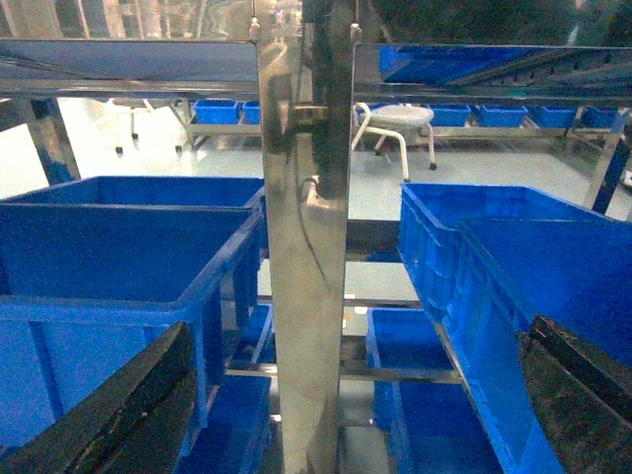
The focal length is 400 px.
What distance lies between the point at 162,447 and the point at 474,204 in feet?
3.35

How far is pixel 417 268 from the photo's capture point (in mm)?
753

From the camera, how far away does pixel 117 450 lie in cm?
6.8

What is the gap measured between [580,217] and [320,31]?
0.81m

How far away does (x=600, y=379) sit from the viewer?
7.6cm

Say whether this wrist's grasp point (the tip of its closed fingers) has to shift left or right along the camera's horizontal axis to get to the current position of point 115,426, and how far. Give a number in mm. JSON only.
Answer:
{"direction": "left", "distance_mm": 44}

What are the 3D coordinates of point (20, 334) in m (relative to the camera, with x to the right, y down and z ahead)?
(-0.252, 0.074, 0.329)

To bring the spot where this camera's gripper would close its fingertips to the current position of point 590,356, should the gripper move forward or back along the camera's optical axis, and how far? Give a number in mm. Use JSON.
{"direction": "back", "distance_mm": 21}

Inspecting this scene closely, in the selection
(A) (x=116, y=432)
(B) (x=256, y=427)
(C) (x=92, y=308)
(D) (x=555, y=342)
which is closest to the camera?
(A) (x=116, y=432)

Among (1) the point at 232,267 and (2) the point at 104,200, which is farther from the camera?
(2) the point at 104,200

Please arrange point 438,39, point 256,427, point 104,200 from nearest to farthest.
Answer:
point 438,39 < point 256,427 < point 104,200

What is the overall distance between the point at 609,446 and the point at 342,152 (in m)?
0.13

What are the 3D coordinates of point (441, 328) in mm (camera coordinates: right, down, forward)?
(183, 129, 623)

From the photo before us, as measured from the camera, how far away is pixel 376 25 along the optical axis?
15.3 cm

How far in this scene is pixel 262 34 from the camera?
15.0cm

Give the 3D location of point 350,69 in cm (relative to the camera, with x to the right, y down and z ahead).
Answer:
(1.0, -6.8, 15.2)

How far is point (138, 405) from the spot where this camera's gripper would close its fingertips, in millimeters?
51

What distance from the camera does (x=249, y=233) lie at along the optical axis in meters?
0.54

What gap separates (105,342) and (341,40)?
0.31 m

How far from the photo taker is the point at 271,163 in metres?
0.17

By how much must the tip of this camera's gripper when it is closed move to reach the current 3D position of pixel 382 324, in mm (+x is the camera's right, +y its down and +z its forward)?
(124, 159, 819)

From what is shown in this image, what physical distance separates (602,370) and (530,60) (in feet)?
1.27

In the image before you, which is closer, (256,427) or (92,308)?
(92,308)

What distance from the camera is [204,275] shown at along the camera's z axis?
0.39m

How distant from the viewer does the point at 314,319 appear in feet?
0.69

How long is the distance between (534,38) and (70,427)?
0.636ft

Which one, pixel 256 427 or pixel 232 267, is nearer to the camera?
pixel 232 267
